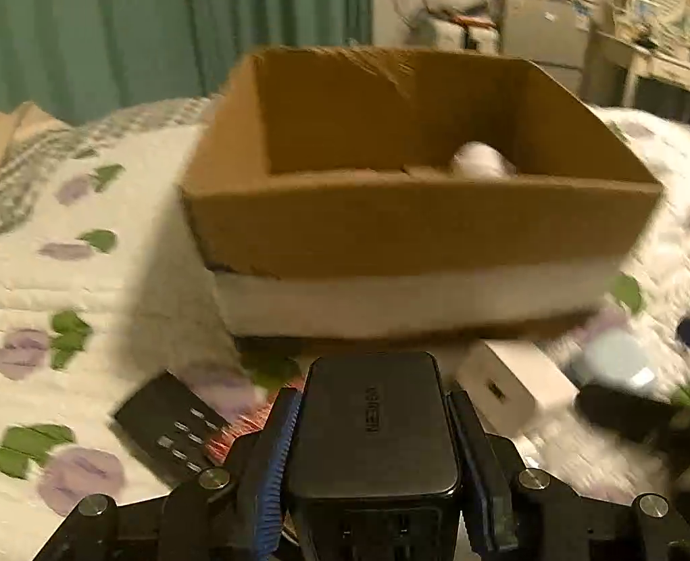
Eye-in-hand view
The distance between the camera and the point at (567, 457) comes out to 17.5 cm.
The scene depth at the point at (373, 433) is 9.2 cm.
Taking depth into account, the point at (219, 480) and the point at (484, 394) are 15.3 cm apart.
